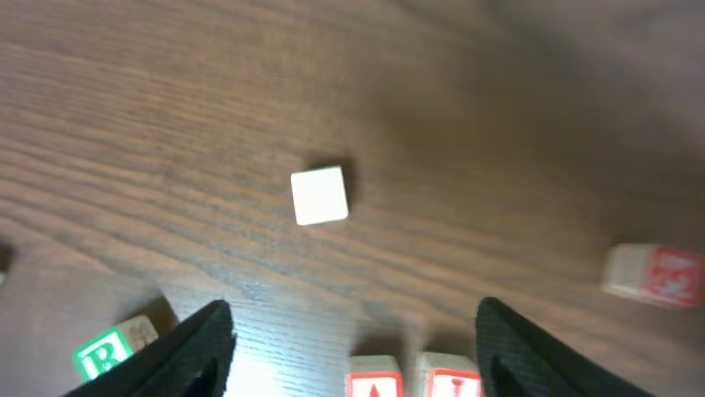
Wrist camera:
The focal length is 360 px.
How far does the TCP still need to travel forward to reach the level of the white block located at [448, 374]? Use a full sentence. The white block located at [448, 374] lies ahead of the gripper tips, along the gripper axis, by 2.7 in.
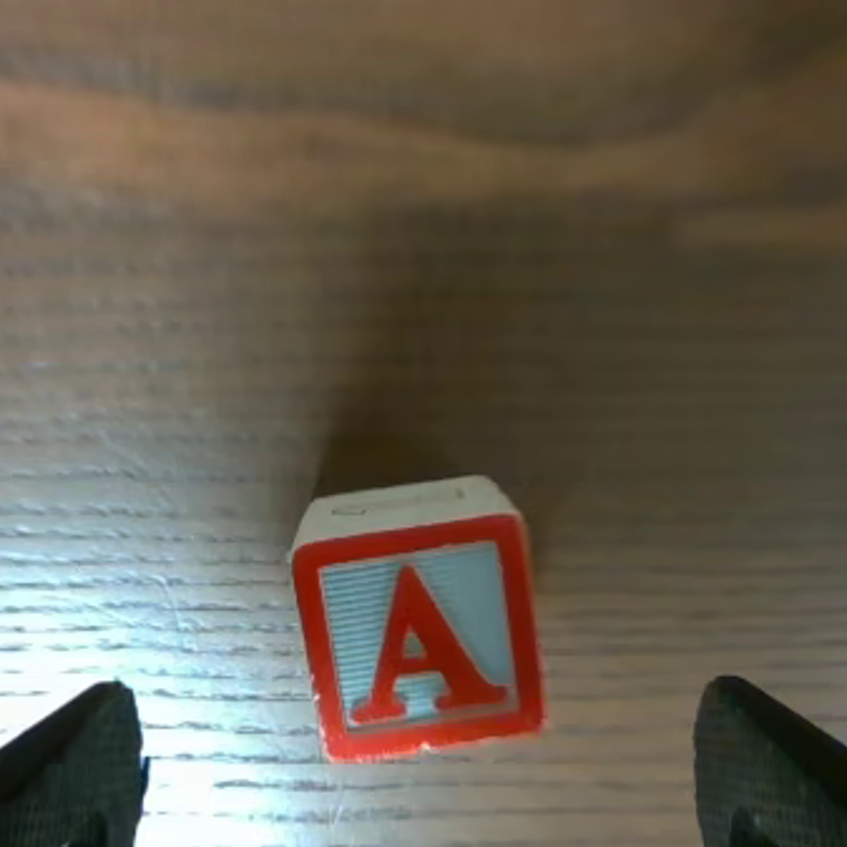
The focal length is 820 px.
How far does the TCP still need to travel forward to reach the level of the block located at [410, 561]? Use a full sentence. The block located at [410, 561] lies ahead of the gripper tips, along the gripper axis, by 0.6 in.
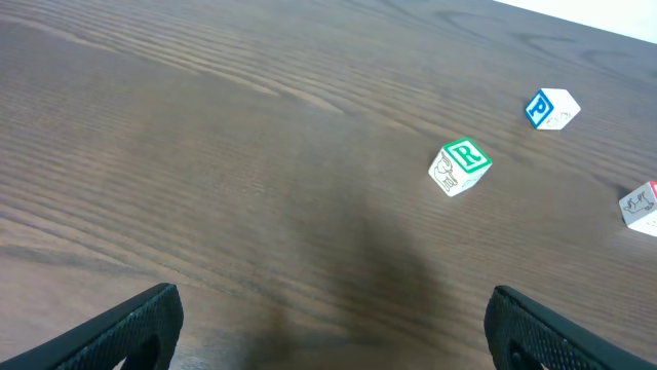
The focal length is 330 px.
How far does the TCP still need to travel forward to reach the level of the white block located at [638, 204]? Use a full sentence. The white block located at [638, 204] lies ahead of the gripper tips, along the gripper axis, by 6.6 in.
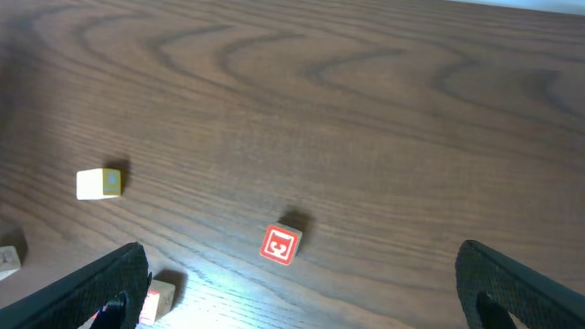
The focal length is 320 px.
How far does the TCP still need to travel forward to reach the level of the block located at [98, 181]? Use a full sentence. The block located at [98, 181] lies ahead of the gripper tips, along the gripper axis, by 8.6 in.
